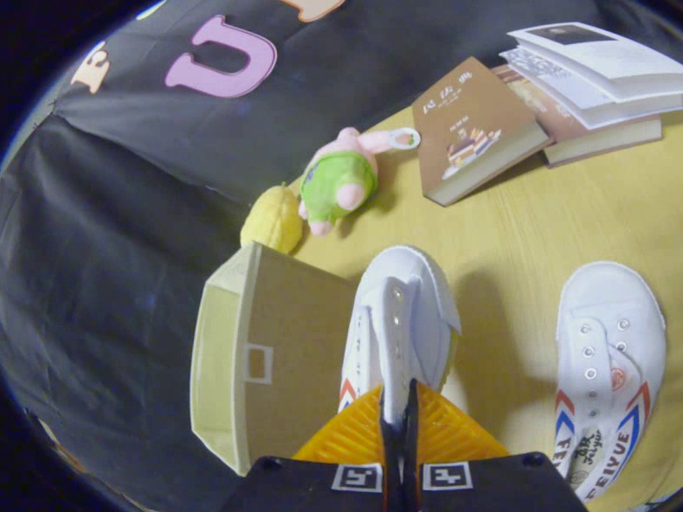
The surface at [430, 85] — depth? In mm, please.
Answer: Roughly 561 mm.
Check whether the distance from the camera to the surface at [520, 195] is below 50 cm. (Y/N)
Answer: Y.
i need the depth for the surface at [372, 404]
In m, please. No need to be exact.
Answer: Roughly 0.11 m.
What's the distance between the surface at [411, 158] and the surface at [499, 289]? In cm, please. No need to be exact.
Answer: Roughly 30 cm.
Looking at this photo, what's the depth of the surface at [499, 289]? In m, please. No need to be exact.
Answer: Roughly 0.25 m.
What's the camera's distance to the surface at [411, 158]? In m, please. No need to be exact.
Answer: Roughly 0.44 m.
